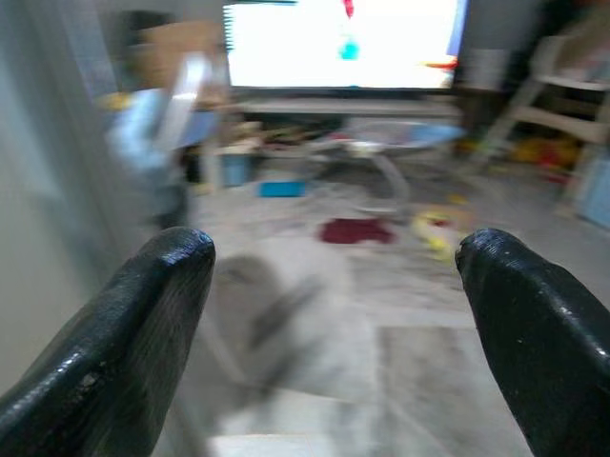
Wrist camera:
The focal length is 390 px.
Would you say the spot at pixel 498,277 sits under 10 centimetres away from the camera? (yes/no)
Yes.
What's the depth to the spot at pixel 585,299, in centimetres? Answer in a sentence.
The spot at pixel 585,299 sits 6.8 centimetres from the camera.
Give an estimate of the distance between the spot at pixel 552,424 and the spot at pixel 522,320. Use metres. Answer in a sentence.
Measured point to point, the spot at pixel 552,424 and the spot at pixel 522,320 are 0.018 metres apart.
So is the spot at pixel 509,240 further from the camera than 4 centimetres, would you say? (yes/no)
Yes.
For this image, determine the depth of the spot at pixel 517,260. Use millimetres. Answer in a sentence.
In this image, the depth of the spot at pixel 517,260 is roughly 81 millimetres.
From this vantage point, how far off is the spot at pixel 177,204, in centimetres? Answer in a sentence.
The depth of the spot at pixel 177,204 is 70.6 centimetres.
